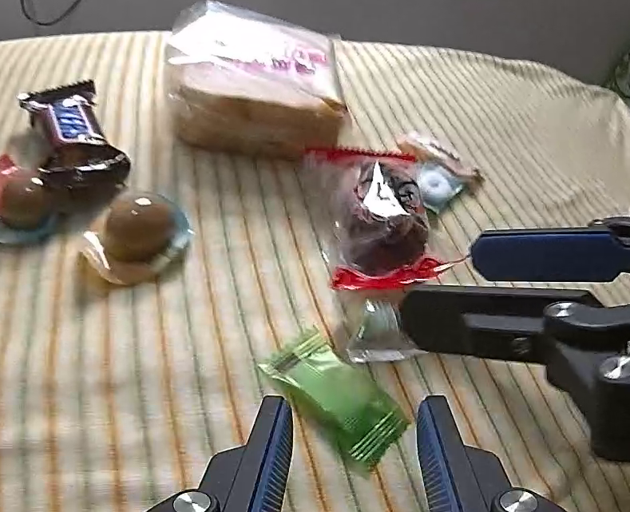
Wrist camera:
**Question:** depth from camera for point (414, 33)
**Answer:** around 0.700 m

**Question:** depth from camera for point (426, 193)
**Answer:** around 0.237 m

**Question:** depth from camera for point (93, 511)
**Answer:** around 0.110 m

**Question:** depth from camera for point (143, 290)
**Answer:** around 0.168 m

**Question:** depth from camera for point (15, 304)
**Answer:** around 0.150 m

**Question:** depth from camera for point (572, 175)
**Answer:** around 0.296 m

